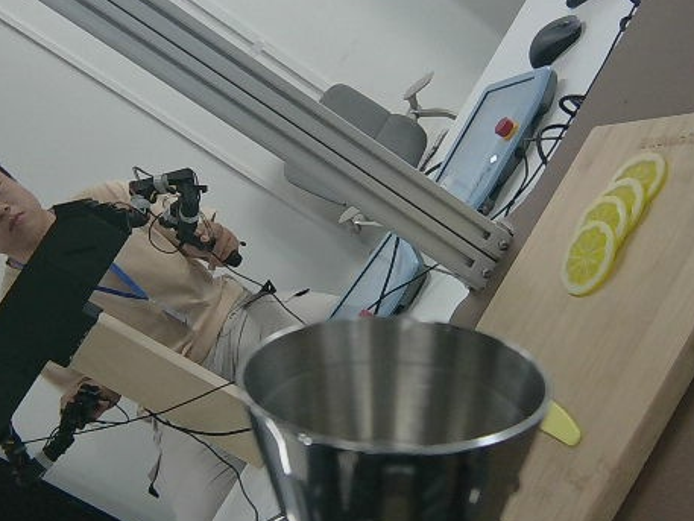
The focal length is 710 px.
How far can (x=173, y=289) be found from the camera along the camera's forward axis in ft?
5.649

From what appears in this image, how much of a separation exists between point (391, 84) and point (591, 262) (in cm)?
229.7

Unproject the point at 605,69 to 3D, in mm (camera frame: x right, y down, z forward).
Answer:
(270, -201, 740)

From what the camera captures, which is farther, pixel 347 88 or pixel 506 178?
pixel 347 88

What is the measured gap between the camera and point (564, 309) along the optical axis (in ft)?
1.790

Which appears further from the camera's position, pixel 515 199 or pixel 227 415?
pixel 227 415

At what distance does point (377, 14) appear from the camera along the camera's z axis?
269.7 centimetres

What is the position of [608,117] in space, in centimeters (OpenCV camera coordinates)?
(25.0, -13.7, 67.9)

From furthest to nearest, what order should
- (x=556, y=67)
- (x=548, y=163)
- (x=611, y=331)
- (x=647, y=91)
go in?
(x=556, y=67) > (x=548, y=163) > (x=647, y=91) > (x=611, y=331)

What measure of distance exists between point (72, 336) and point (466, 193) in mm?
708

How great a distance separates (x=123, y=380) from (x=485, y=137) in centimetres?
74.8

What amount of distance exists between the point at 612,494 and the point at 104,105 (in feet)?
7.706

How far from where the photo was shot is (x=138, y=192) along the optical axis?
1275mm

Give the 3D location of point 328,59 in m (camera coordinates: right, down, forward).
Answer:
(-0.069, -0.761, 2.647)

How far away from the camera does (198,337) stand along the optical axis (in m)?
1.708

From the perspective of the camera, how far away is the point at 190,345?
170.0cm

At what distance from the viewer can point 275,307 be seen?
1575 mm

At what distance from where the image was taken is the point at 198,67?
615mm

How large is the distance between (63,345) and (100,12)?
0.765 metres

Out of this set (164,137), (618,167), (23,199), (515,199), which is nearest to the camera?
(618,167)

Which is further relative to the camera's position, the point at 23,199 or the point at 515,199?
the point at 23,199

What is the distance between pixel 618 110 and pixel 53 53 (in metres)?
2.195

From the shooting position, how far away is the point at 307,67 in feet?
8.604
